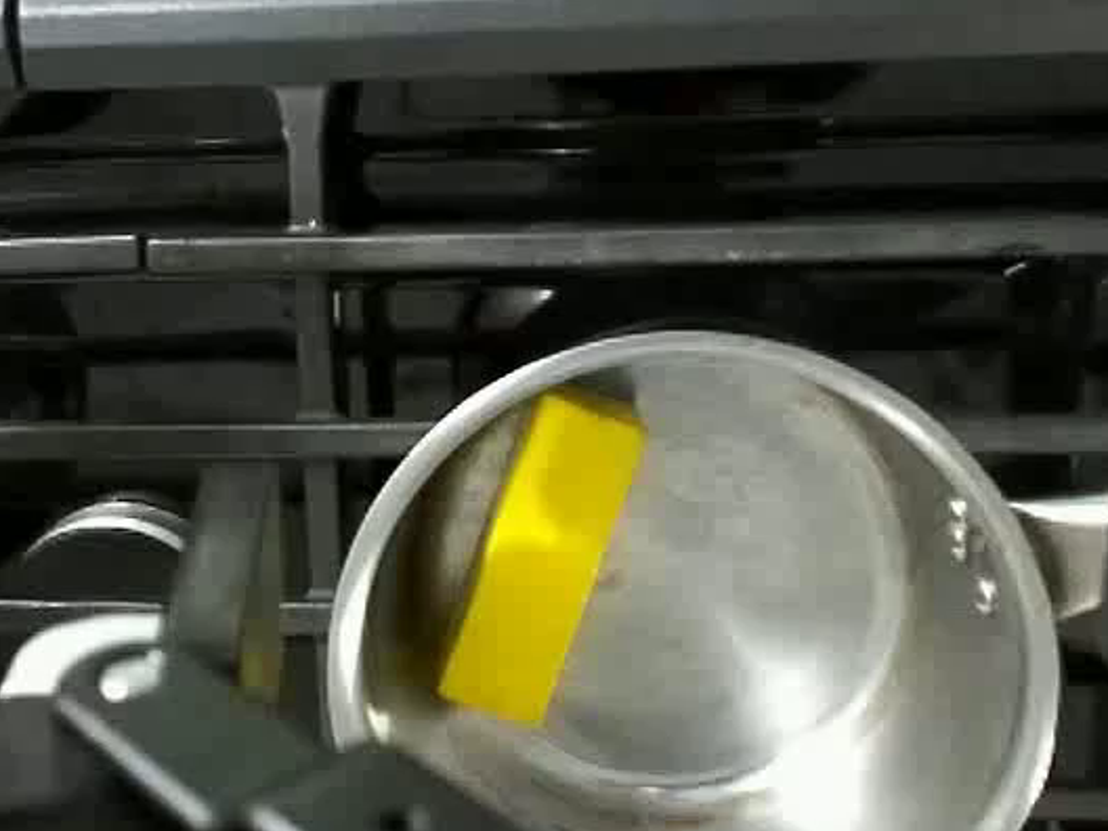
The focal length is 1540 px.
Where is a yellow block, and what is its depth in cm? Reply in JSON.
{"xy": [546, 557], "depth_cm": 37.9}
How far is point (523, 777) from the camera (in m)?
0.405
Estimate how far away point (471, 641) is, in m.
0.384
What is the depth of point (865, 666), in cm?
40.6
